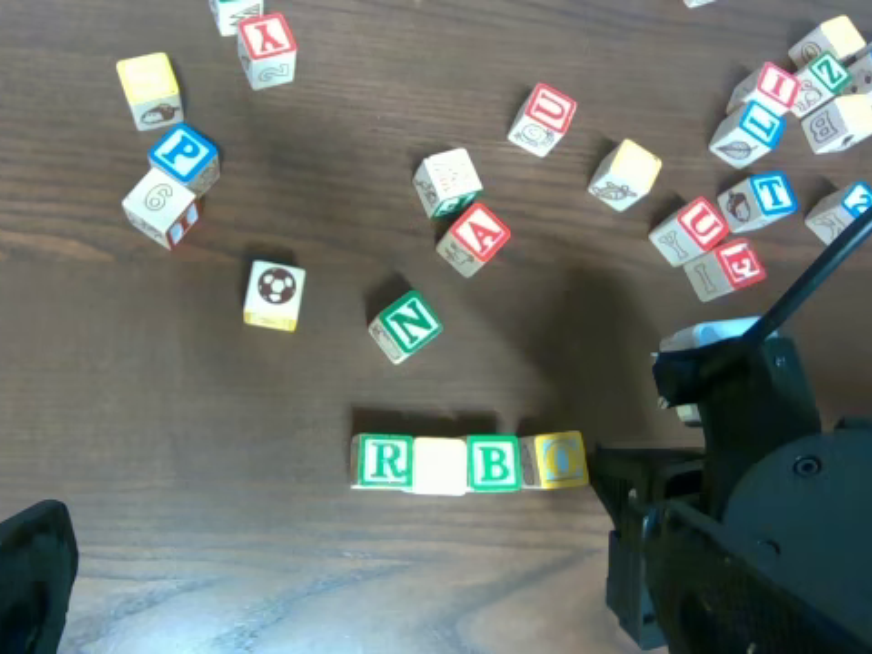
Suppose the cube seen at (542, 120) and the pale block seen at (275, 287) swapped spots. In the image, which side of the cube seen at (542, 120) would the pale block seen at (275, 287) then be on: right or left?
Right.
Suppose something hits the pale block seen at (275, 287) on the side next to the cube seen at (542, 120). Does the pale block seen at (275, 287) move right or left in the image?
Left.
